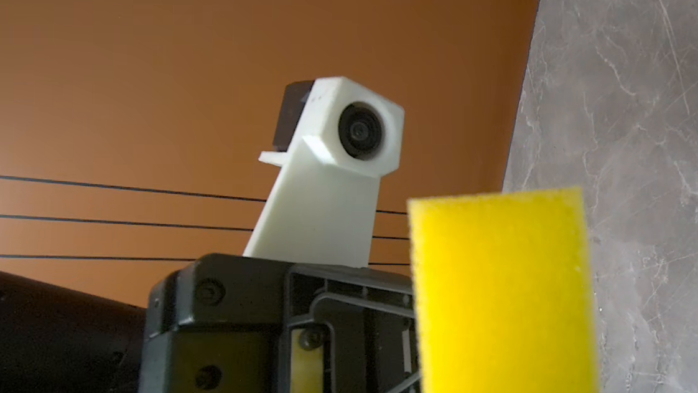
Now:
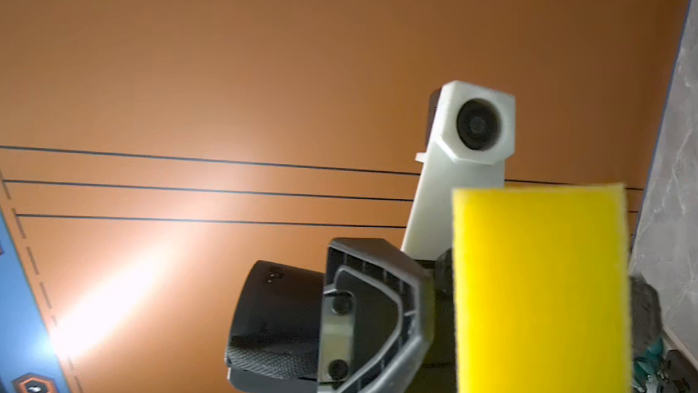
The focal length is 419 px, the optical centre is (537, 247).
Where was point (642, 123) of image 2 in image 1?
[490, 157]
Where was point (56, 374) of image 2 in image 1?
out of view
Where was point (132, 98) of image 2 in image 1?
out of view
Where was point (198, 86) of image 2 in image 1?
out of view
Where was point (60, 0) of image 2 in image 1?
out of view
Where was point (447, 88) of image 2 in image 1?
moved
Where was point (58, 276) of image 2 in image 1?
out of view
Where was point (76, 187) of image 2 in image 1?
out of view
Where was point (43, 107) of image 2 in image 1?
out of view
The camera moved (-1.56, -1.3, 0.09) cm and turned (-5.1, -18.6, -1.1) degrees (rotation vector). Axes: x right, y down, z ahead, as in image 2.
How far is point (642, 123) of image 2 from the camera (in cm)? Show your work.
Match in image 1: (490, 157)
Lens distortion: small, but non-square pixels can throw off triangulation
Depth ≈ 60.8 cm
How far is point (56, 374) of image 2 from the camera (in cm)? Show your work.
Match in image 1: out of view, so can't triangulate
Depth ≈ 55.2 cm
